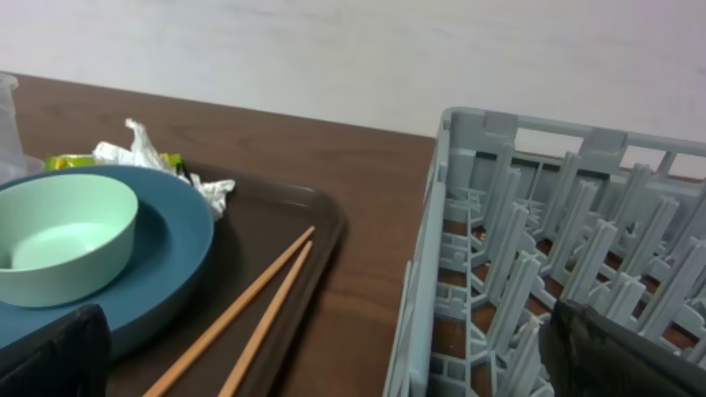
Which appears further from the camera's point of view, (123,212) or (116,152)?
(116,152)

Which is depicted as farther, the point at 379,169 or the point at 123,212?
the point at 379,169

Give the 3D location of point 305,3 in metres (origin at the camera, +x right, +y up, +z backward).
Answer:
(-0.060, 0.247, -0.548)

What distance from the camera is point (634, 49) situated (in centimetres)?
52.0

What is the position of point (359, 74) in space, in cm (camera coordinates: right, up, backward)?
(0.7, 16.4, -58.2)

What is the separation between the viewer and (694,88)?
529 millimetres

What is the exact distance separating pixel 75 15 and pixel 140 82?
0.129 m

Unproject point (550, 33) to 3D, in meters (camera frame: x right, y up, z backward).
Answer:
(0.229, 0.192, -0.524)

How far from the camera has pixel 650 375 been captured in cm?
6.8

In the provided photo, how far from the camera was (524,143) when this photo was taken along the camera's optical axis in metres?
0.494

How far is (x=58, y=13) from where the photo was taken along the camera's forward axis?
608 mm

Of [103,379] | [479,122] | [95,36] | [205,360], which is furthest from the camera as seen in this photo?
[95,36]

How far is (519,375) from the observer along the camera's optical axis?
0.228 metres

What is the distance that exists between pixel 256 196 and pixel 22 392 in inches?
14.82

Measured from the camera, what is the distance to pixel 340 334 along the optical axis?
31.1 cm

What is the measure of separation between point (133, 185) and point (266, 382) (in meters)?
0.204

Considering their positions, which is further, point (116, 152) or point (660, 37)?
point (660, 37)

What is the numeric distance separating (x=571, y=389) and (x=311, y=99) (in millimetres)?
562

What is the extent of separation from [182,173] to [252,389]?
25.0cm

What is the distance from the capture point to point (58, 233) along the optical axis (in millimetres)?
346

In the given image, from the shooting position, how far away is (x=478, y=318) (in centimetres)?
32.3

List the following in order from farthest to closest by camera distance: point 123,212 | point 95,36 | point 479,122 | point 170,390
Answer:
point 95,36
point 479,122
point 123,212
point 170,390
